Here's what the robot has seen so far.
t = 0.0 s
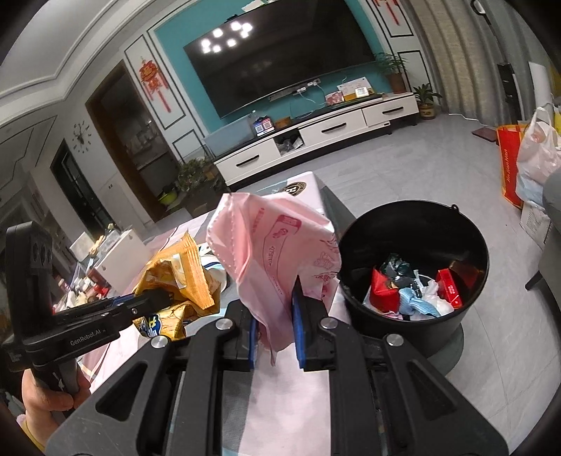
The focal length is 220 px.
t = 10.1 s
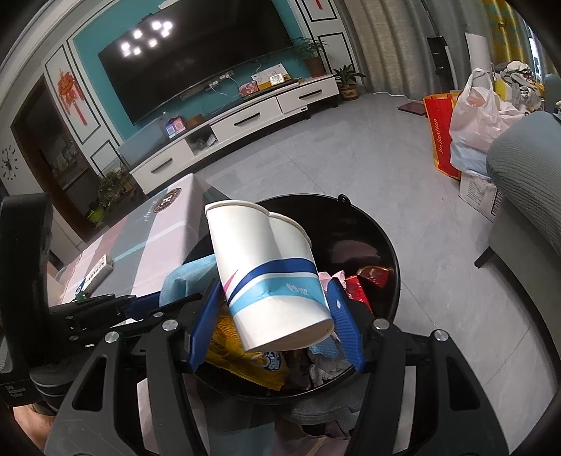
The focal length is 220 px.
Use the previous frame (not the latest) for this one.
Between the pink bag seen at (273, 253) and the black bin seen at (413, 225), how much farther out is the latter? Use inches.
8.9
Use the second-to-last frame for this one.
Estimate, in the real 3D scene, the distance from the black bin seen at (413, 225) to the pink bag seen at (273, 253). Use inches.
12.9
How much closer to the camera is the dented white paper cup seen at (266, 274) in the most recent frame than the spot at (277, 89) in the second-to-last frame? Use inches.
65.1
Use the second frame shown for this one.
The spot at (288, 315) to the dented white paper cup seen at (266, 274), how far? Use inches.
0.9
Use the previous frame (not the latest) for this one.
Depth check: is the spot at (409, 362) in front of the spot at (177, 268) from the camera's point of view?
Yes.
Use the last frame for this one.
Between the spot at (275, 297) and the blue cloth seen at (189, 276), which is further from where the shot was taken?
blue cloth seen at (189, 276)
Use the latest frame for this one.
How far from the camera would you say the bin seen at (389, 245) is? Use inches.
6.3
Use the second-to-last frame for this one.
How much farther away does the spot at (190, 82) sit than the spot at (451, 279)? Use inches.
56.1
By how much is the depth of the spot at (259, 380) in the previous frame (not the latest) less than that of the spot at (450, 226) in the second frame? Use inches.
14.6
